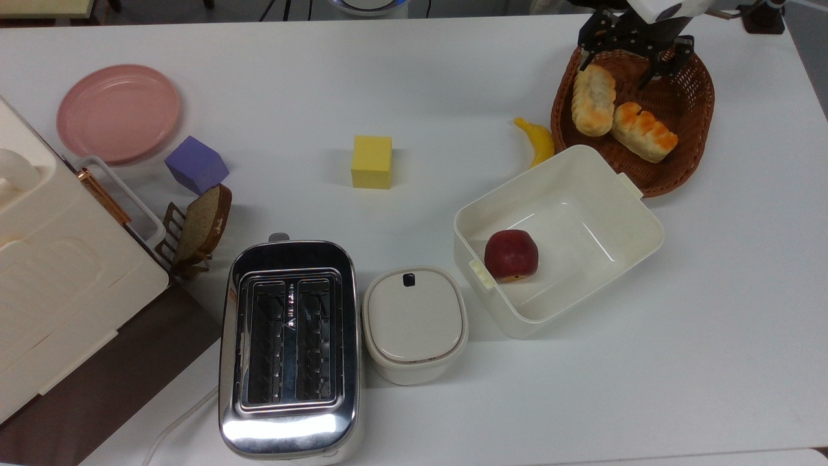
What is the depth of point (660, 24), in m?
0.733
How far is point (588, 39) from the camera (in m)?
0.811
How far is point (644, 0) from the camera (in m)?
0.672
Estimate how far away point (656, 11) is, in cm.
66.7
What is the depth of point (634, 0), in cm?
68.3
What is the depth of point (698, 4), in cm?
69.0
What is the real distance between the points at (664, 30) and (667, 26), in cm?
0.6
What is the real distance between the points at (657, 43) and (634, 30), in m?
0.040
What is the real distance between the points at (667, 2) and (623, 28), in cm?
11.7
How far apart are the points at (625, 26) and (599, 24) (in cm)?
3.4
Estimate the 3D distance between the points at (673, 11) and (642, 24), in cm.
6.0
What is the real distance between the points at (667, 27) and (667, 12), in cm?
5.8
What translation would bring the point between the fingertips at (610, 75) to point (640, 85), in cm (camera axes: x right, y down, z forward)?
4.1, 1.8, -1.0
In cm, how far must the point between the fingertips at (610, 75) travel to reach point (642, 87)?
4.9
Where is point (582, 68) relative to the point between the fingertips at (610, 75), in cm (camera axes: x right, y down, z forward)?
-4.7, -0.7, -1.3
